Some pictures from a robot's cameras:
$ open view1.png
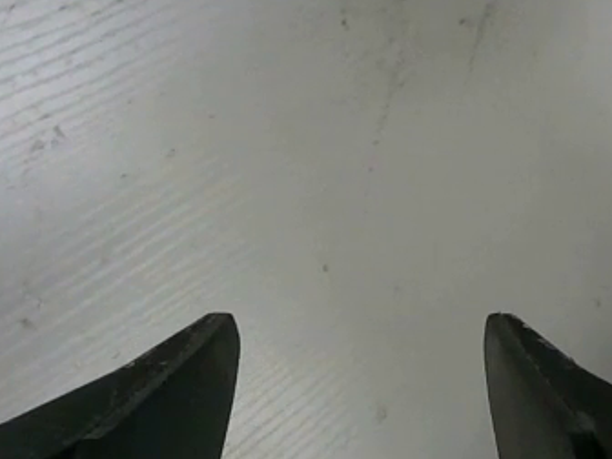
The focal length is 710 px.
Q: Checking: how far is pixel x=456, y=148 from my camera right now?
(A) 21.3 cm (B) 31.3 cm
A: (B)
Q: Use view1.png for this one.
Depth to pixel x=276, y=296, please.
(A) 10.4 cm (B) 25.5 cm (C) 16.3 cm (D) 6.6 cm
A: (B)
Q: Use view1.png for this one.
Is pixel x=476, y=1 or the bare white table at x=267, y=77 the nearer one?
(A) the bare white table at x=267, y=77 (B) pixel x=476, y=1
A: (A)
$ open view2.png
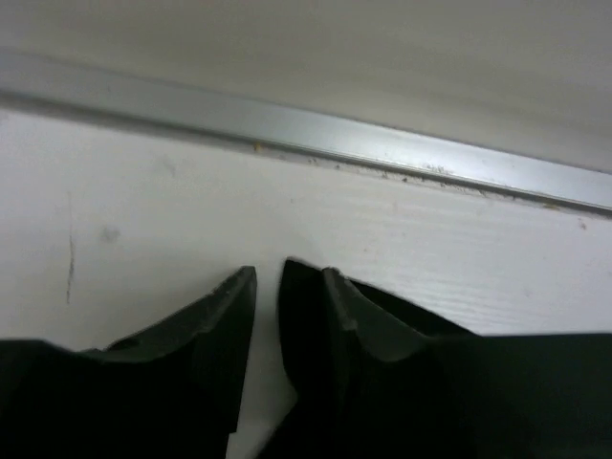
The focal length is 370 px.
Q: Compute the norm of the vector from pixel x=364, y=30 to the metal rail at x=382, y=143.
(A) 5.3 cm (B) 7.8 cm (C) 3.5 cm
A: (A)
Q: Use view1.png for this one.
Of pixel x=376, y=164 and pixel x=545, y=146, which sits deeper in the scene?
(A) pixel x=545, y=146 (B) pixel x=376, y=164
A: (A)
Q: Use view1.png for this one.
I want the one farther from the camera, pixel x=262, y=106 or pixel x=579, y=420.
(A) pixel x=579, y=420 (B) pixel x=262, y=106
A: (B)
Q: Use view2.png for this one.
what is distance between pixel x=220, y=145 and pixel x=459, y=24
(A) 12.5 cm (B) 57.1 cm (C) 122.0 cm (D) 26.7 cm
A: (A)
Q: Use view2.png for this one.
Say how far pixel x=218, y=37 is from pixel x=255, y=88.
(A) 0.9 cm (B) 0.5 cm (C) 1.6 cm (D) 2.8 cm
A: (D)
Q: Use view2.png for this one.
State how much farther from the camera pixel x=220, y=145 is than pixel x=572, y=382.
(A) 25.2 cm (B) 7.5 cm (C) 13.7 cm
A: (C)
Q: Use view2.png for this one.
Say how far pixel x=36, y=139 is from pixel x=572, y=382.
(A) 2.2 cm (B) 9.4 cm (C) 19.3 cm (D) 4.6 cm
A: (C)
